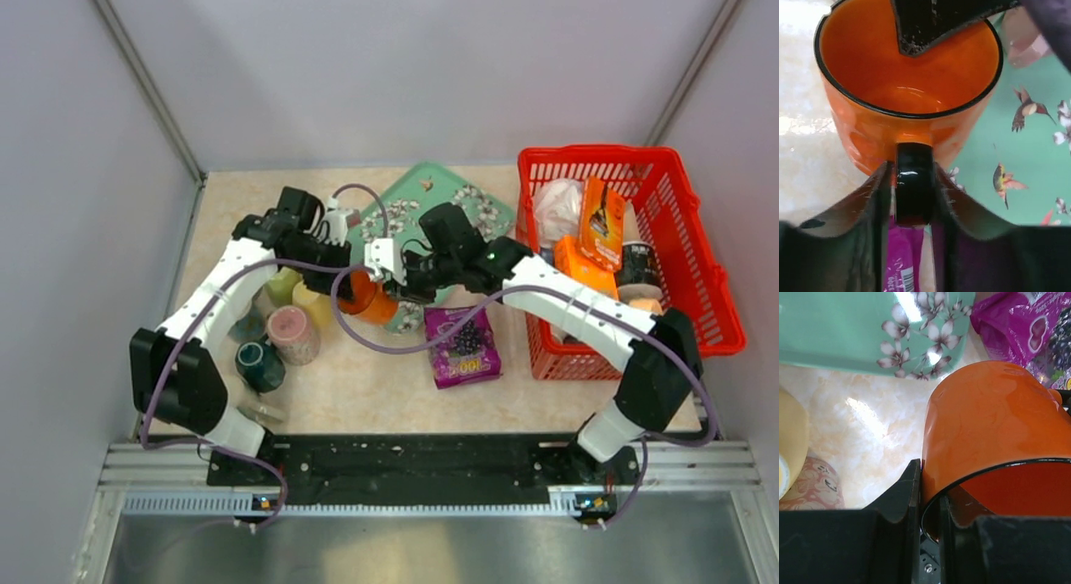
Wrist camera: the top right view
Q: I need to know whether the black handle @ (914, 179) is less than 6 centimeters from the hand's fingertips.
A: Yep
